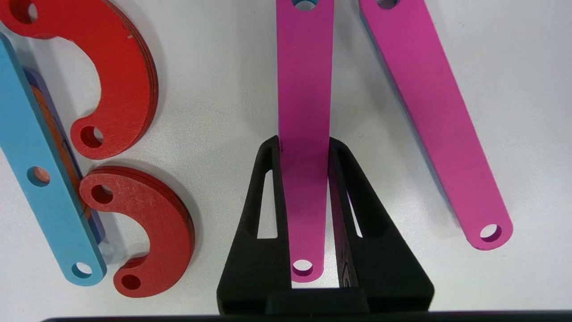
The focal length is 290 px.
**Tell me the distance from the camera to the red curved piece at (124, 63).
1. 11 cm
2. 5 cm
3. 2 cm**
1. 11 cm

